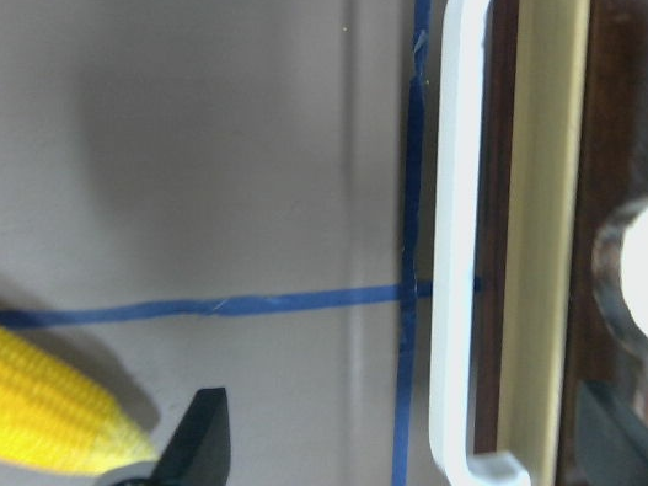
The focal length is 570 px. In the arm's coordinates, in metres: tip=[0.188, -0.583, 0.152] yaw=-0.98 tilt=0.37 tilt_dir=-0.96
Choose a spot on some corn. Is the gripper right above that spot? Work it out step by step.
Corn: at (28, 412)
Spot straight below the gripper: (273, 274)
Error right in the picture ≈ -0.112 m
Error up in the picture ≈ -0.036 m
Picture right, in the arm's axes = (cos(yaw), sin(yaw)) = (cos(-0.98), sin(-0.98)) = (0.557, -0.830)
Picture up, in the arm's axes = (-sin(yaw), cos(yaw)) = (0.830, 0.557)
Move = error right · picture right + error up · picture up = -0.112 · (0.557, -0.830) + (-0.036) · (0.830, 0.557) = (-0.092, 0.073) m
Target = tip + move = (0.188, -0.583) + (-0.092, 0.073) = (0.096, -0.510) m
Length of the move = √((-0.092)² + 0.073²) = 0.117 m
Lined up (within 0.02 m)? 0.117 ≥ 0.02, so no
